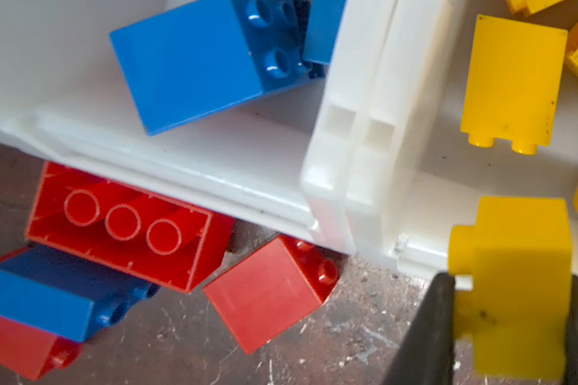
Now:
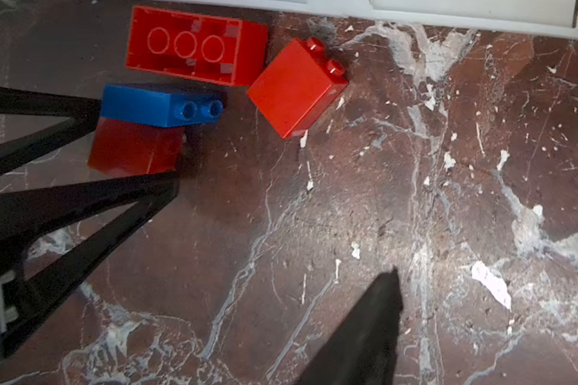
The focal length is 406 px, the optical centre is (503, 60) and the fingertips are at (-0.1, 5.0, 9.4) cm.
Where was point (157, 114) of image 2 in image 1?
[72, 322]
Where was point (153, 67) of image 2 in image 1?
[70, 244]
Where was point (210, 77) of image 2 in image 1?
[156, 273]
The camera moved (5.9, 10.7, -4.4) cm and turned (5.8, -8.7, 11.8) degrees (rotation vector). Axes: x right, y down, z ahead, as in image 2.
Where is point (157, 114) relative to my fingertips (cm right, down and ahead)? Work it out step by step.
Match in image 1: (72, 322)
Lens distortion: small
With the camera's turn undone = (72, 322) rotated by (-5.8, 8.7, -11.8) degrees = (219, 420)
Disparity in y = 420 - 114 = 306 px
Pixels from centre = 420 - 60 = 360 px
Depth = (focal length * move down - pixels from centre * move ahead) / disparity = (406 * 10.7 - 360 * (-4.4)) / 306 = (4344.2 - (-1584)) / 306 = 5928.2 / 306 = 19.4 cm
Right of the camera ~ -16.5 cm
Down from the camera ~ 2.4 cm
From the fingertips = (right, down, depth) - fingertips = (-16.5, 2.4, 19.4) - (-0.1, 5.0, 9.4) = (-16.4, -2.6, 10.0) cm
Would the fingertips close on that exact spot? no
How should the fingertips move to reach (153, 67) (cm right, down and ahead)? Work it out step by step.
Match in image 1: (70, 244)
Lens distortion: small
With the camera's turn undone = (70, 244) rotated by (-5.8, 8.7, -11.8) degrees = (209, 342)
Disparity in y = 342 - 67 = 275 px
Pixels from centre = 342 - 60 = 282 px
Depth = (focal length * move down - pixels from centre * move ahead) / disparity = (406 * 10.7 - 282 * (-4.4)) / 275 = (4344.2 - (-1240.8)) / 275 = 5585 / 275 = 20.3 cm
Right of the camera = (x - centre x) * depth / focal length = (153 - 503) * 20.3 / 406 = -17.5 cm
Down from the camera = (y - centre y) * depth / focal length = (67 - 60) * 20.3 / 406 = 0.3 cm
From the fingertips = (right, down, depth) - fingertips = (-17.5, 0.3, 20.3) - (-0.1, 5.0, 9.4) = (-17.4, -4.7, 10.9) cm
Would the fingertips close on that exact spot? no
